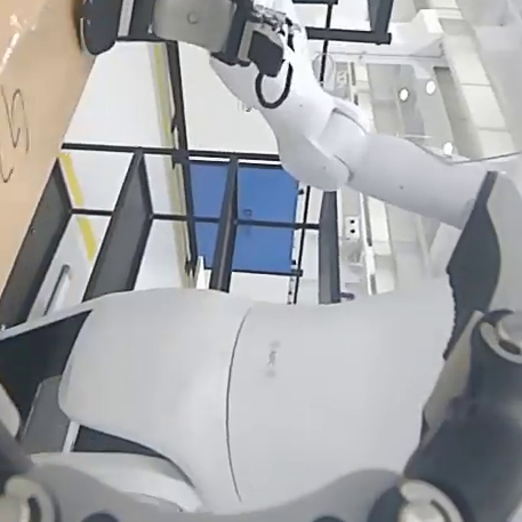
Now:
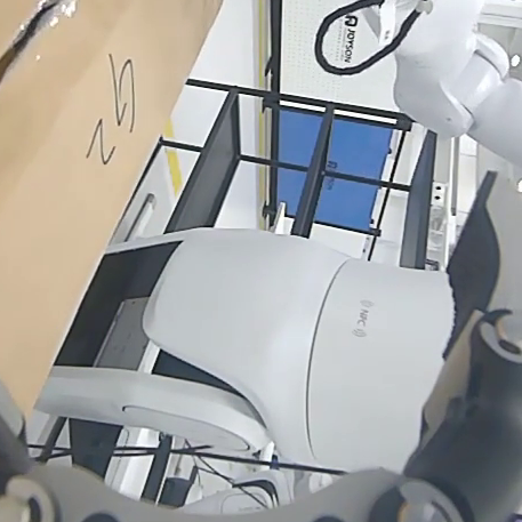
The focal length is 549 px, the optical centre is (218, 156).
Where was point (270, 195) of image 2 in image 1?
[190, 251]
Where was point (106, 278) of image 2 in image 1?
[22, 357]
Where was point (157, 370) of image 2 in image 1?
[78, 448]
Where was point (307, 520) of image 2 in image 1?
on the gripper
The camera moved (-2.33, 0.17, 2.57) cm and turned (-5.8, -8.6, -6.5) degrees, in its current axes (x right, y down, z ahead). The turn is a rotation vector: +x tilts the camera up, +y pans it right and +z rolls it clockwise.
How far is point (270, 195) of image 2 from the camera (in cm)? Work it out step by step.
In image 1: (190, 251)
Lens distortion: small
Without the rotation = (190, 251) rotated by (5.8, 8.6, 6.5) degrees = (265, 196)
Shift in x = 265 − 270 = -5 px, too small to triangulate
Estimated depth ≈ 373.4 cm
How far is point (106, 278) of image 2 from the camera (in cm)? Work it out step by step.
In image 1: (22, 357)
Lens distortion: small
Without the rotation = (22, 357) rotated by (5.8, 8.6, 6.5) degrees = (98, 272)
Shift in x = 98 − 106 = -8 px, too small to triangulate
Estimated depth ≈ 77.4 cm
